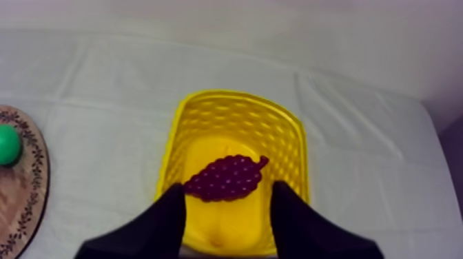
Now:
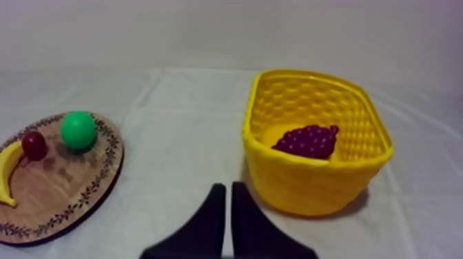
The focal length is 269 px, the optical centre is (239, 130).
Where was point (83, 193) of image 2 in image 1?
[19, 220]
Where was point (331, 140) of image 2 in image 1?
[256, 178]
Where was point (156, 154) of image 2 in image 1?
[80, 169]
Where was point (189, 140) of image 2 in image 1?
[111, 151]
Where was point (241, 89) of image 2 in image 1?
[173, 71]
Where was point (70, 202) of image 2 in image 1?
[10, 230]
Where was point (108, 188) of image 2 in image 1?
[40, 216]
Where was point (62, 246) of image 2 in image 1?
out of view
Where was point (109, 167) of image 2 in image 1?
[38, 191]
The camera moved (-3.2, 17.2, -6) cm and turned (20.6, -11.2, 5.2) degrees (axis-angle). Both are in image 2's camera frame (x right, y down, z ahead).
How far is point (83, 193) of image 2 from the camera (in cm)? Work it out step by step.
In image 1: (19, 220)
Lens distortion: too large to triangulate
Depth ~ 32.9 cm
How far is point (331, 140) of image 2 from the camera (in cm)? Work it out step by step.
In image 1: (256, 178)
Lens distortion: small
Corrected for the turn = (256, 178) rotated by (-20.6, 11.2, -5.2) degrees = (327, 289)
Parallax in y = 289 - 140 = 149 px
Pixels from centre = 289 - 130 = 159 px
Depth = (focal length * move down - pixels from centre * move ahead) / parallax = (269 * 17.2 - 159 * (-6)) / 149 = (4626.8 - (-954)) / 149 = 5580.8 / 149 = 37.5 cm
